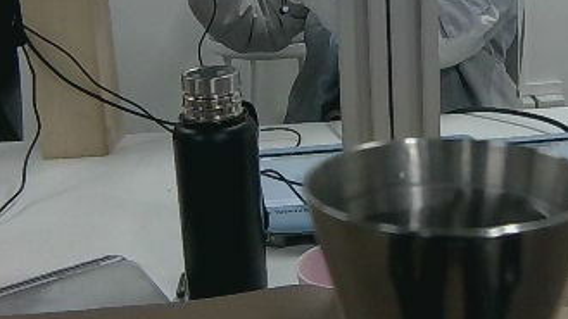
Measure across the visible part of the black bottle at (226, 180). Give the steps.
Actual size ≈ 6.7 cm
Edges: (179, 183), (260, 179)
Apparent size = sqrt((260 - 179)^2 + (183 - 179)^2) = 81 px
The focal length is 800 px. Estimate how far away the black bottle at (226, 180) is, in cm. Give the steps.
Depth = focal length * actual size / apparent size = 800 * 6.7 / 81 = 66.2 cm
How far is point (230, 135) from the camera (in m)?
0.661
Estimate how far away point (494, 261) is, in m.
0.142
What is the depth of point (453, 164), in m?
0.218
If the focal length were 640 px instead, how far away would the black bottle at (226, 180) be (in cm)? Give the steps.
Depth = focal length * actual size / apparent size = 640 * 6.7 / 81 = 52.9 cm
